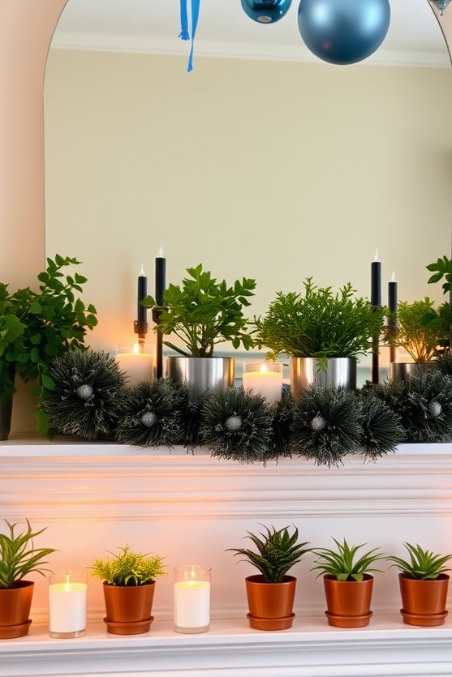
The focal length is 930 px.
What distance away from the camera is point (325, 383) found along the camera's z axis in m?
1.65

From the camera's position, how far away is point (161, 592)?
1.73 metres

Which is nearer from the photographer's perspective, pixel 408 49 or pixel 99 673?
pixel 99 673

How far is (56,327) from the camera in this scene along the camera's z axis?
1.68m

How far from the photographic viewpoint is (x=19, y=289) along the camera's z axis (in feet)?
5.87

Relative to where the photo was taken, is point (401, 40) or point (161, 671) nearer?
point (161, 671)

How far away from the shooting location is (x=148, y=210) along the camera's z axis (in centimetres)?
182

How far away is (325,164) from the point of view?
187 centimetres

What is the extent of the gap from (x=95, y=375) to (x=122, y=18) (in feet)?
2.34

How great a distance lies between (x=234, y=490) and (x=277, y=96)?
778mm

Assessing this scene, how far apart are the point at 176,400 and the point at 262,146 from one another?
1.89 ft

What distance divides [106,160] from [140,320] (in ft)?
1.03

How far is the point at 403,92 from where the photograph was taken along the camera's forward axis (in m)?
1.89

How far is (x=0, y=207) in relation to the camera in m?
1.84

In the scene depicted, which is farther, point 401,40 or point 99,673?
point 401,40

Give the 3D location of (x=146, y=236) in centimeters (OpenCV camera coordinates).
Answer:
(-15, -20, 181)

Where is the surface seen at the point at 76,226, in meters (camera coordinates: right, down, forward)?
(-0.28, -0.21, 1.80)

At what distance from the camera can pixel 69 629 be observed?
159 cm

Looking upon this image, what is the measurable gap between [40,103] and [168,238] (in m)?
0.37

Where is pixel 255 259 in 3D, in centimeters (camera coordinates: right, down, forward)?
(6, -15, 183)

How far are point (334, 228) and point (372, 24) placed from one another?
2.27ft
